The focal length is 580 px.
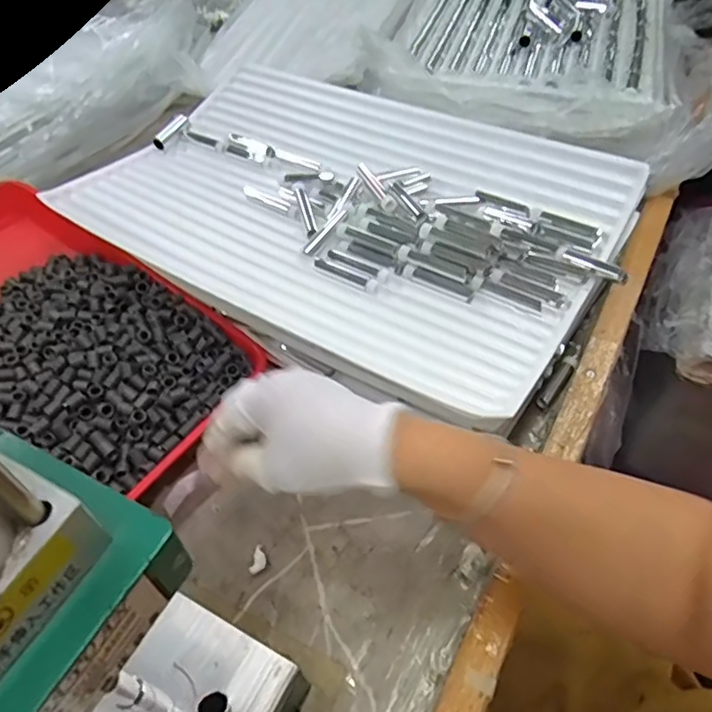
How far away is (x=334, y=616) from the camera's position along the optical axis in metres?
0.422

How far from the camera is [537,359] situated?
0.444 meters

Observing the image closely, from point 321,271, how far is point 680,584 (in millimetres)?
349

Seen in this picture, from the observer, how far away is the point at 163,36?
35.09 inches

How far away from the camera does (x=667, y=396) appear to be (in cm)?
89.2

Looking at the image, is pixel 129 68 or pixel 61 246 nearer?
pixel 61 246

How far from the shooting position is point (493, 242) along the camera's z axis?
1.647 ft

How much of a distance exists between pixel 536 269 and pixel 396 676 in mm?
339

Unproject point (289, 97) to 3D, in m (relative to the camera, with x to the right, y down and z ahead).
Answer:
(-0.078, -0.304, 0.686)

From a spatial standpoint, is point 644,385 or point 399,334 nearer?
point 399,334

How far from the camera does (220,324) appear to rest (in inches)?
21.83

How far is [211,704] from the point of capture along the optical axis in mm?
277

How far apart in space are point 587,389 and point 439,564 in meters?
0.205

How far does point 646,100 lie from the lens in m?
0.636

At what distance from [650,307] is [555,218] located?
1.517ft

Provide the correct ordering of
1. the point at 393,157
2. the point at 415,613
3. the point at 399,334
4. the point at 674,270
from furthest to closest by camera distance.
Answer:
the point at 674,270
the point at 393,157
the point at 399,334
the point at 415,613

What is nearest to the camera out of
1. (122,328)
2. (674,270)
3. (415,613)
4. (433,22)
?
(415,613)

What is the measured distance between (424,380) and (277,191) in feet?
0.913

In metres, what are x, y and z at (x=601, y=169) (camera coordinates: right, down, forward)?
(0.230, -0.175, 0.547)

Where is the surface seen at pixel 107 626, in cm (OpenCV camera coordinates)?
(-7.7, 8.4, 18.2)

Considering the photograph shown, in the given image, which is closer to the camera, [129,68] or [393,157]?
[393,157]

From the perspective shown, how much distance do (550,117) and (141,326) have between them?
19.59 inches

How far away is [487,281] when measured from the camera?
19.65 inches
